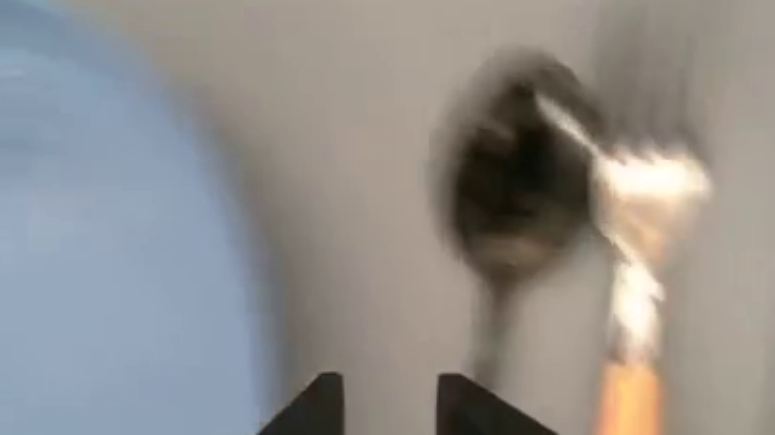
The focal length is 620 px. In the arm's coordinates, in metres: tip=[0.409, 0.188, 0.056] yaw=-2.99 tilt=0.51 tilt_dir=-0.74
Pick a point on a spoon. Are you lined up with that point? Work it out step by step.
Spoon: at (502, 187)
Where the gripper would land: (446, 370)
Error right in the image ≈ 0.014 m
Error up in the image ≈ 0.047 m
Image right, in the arm's axes = (cos(yaw), sin(yaw)) = (cos(-2.99), sin(-2.99)) = (-0.989, -0.151)
Image up, in the arm's axes = (-sin(yaw), cos(yaw)) = (0.151, -0.989)
Move = error right × image right + error up × image up = 0.014 × (-0.989, -0.151) + 0.047 × (0.151, -0.989) = (-0.007, -0.049) m
Target = tip + move = (0.409, 0.188) + (-0.007, -0.049) = (0.402, 0.139) m
Length of the move = √((-0.007)² + (-0.049)²) = 0.049 m
Lined up (within 0.02 m)? 0.049 ≥ 0.02, so no
